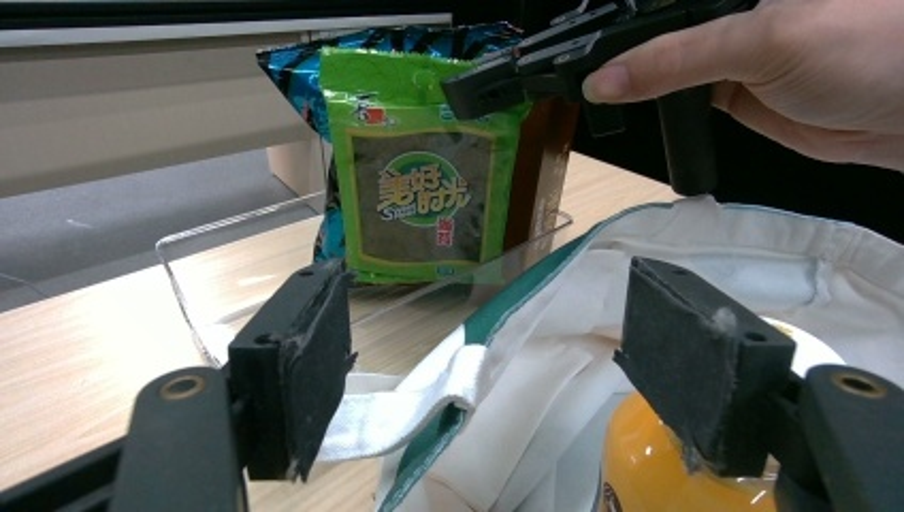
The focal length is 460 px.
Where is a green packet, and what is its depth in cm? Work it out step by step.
Location: (425, 165)
Endpoints: (425, 56), (425, 280)
Size in pixels = 280 − 56 = 224 px
Physical size ≈ 14.2 cm
Distance from the camera = focal length × physical size / size in pixels = 460 × 14.2 / 224 = 29.2 cm
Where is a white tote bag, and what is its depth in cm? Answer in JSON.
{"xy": [485, 432], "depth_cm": 26.0}
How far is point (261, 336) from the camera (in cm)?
7.0
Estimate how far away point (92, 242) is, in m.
1.582
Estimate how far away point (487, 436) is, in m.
0.258
